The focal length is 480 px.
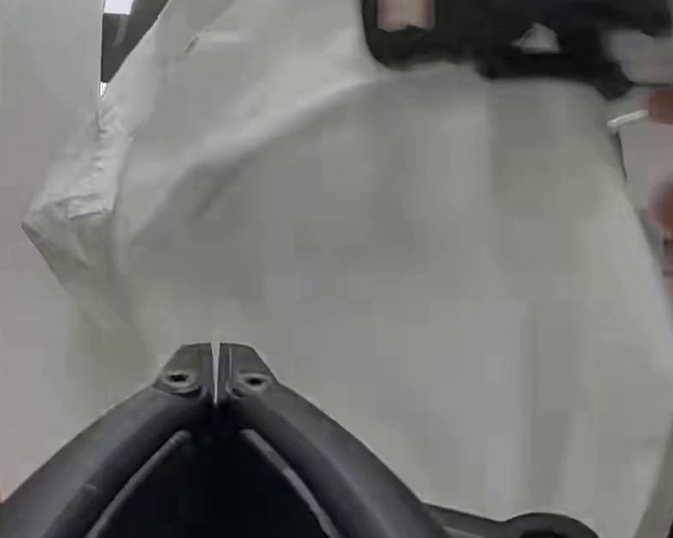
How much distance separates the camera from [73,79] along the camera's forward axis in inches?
39.61

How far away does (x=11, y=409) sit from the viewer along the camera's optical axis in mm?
969

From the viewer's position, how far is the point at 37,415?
1010 millimetres

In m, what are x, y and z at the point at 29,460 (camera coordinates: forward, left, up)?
(1.001, 0.703, -0.524)

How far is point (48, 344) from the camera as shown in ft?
3.358

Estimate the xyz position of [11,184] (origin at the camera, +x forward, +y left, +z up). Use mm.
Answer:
(937, 745, 166)

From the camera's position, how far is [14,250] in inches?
37.65

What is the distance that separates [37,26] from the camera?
36.63 inches

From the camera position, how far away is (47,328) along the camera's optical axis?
1.019 metres

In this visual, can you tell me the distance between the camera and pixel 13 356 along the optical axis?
96.7cm

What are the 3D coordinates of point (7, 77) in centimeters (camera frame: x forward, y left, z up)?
(90.2, 77.8, 43.0)

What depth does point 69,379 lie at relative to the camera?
41.84 inches
